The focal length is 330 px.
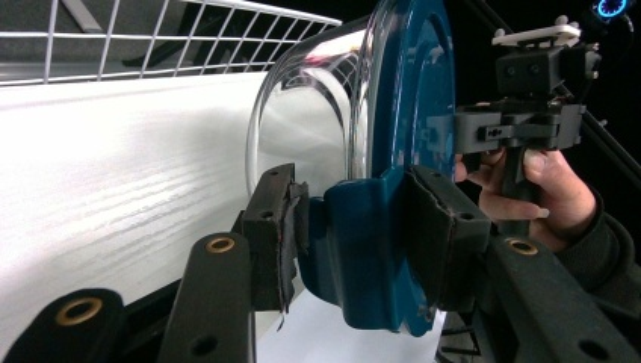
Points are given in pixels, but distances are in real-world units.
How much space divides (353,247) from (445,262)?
0.03 m

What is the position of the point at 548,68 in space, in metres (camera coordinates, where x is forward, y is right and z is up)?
(0.232, 0.162, 0.081)

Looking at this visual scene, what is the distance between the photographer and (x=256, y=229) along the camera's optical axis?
7.5cm

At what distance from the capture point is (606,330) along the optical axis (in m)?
0.04

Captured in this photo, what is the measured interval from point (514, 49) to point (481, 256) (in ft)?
0.85

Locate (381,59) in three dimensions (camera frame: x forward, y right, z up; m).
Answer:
(0.101, 0.019, 0.038)

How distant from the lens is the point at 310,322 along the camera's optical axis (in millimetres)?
403

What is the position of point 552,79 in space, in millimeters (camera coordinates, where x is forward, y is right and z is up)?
(235, 168, 74)

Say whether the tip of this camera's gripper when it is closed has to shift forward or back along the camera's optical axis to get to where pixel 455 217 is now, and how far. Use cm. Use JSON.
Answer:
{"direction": "back", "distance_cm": 4.2}

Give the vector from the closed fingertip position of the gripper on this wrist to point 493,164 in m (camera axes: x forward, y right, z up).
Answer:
(0.171, 0.141, 0.023)

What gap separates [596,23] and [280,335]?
41.84 inches

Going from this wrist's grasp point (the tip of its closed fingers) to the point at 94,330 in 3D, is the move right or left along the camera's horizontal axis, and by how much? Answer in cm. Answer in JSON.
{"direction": "left", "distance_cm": 4.5}

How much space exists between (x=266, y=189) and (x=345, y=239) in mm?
27

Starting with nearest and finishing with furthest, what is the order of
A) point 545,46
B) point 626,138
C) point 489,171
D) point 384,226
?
point 384,226 < point 545,46 < point 489,171 < point 626,138

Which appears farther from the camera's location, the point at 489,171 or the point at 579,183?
the point at 489,171

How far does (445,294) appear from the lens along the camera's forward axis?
0.08 m

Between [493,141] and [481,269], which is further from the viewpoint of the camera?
[493,141]

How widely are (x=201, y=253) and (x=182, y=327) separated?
2.0cm

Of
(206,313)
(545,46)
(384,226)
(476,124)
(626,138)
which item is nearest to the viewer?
(206,313)

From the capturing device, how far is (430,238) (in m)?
0.08

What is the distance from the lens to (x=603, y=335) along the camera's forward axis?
44 millimetres

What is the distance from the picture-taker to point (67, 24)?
4.223 ft

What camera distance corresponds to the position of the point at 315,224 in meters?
0.11

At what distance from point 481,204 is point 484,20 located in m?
0.91

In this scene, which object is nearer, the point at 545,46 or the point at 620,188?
the point at 545,46

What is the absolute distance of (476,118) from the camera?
19.7 cm

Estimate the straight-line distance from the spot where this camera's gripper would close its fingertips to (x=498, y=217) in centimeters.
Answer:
21.6
